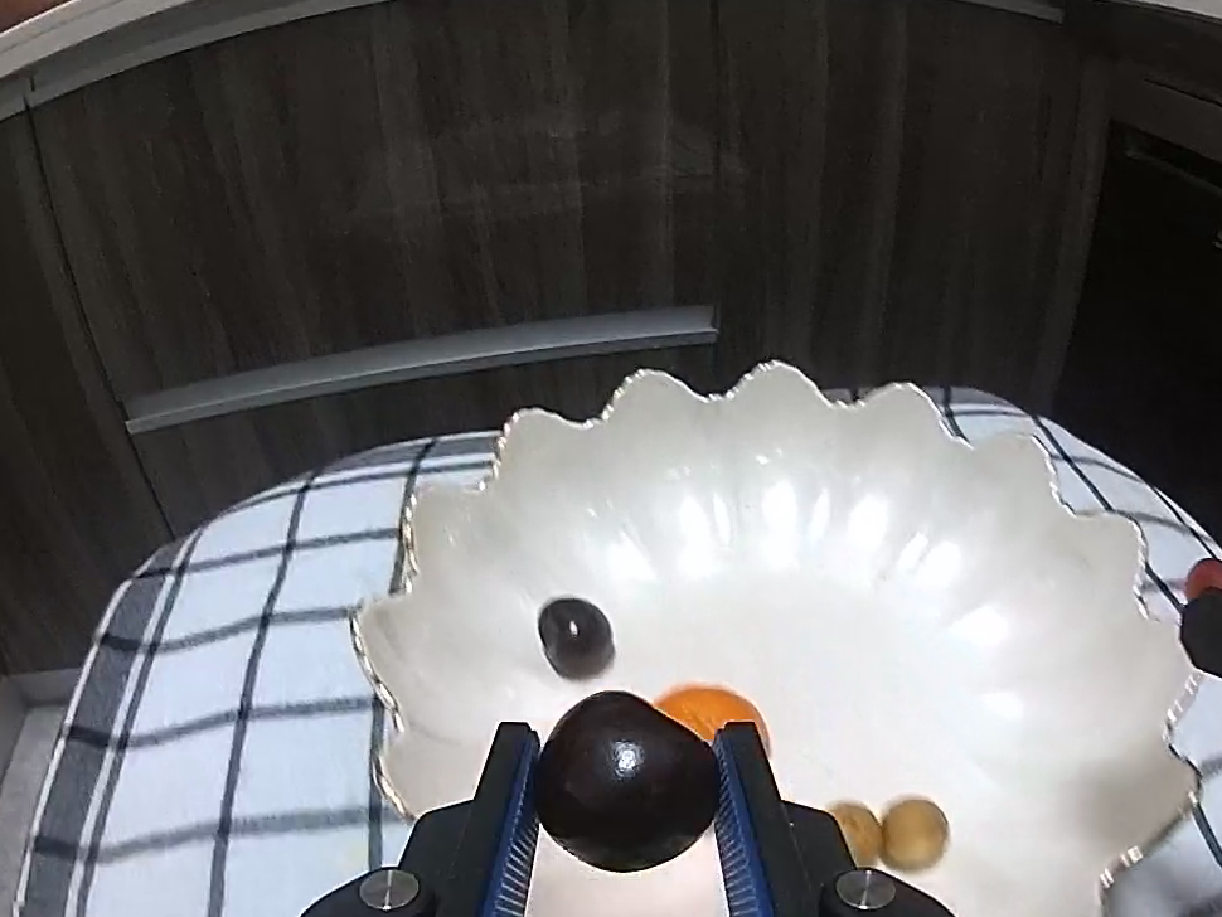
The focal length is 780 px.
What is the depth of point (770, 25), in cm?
52.7
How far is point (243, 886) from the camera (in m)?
0.229
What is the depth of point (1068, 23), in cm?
53.0
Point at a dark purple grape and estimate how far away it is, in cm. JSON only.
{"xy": [622, 780], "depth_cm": 10.7}
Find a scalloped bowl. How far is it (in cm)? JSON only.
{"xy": [924, 626], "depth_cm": 31.0}
